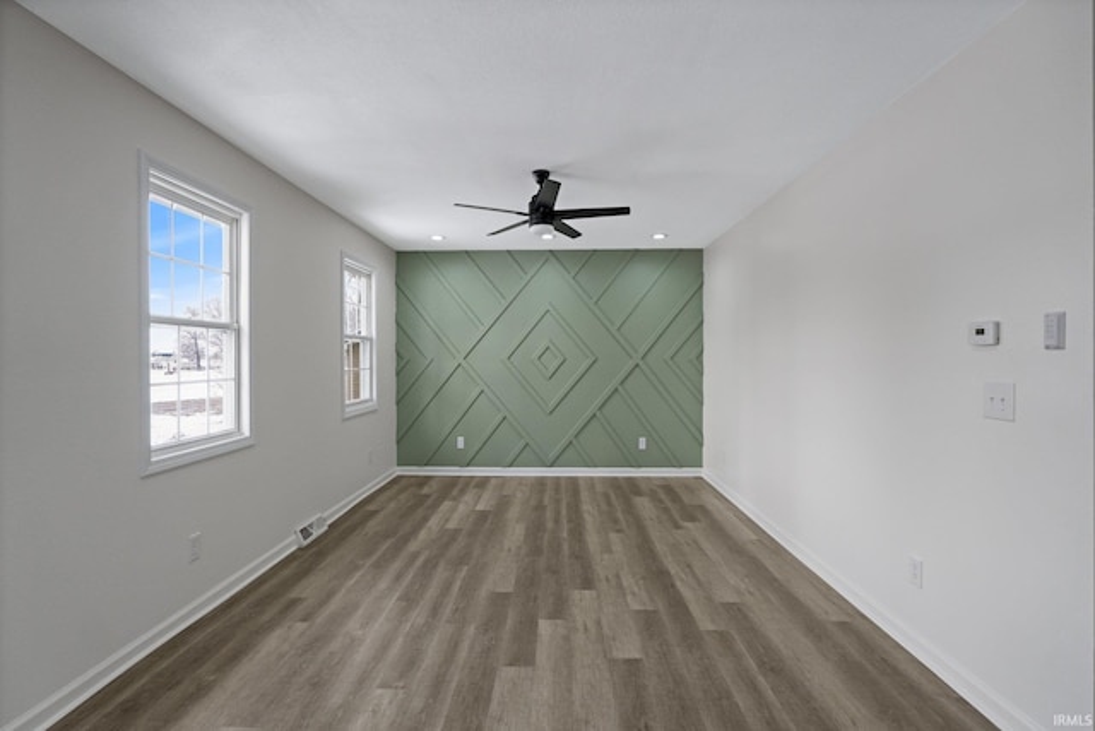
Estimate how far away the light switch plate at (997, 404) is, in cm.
178.6
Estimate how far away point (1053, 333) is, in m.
1.590
